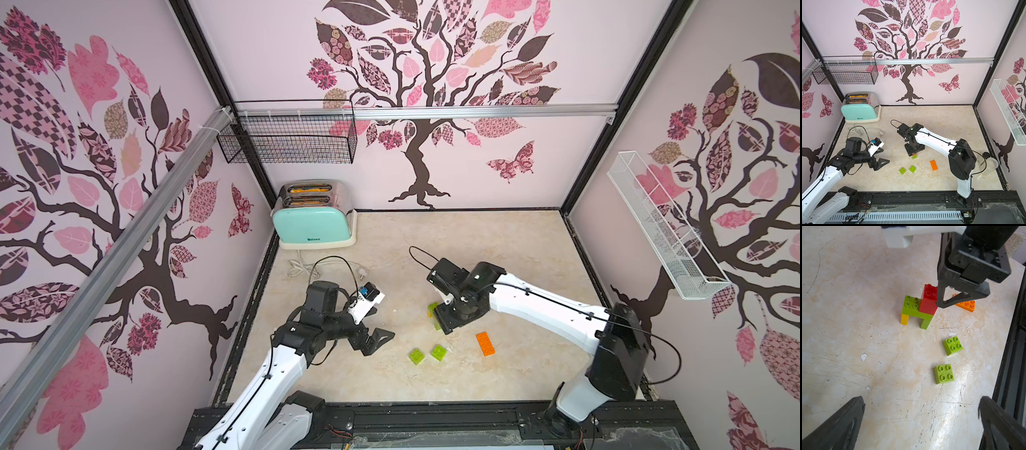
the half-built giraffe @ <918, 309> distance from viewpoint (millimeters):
245
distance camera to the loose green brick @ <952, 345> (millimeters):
270
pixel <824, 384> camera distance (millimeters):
220
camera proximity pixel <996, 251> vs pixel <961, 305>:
pixel <996, 251>
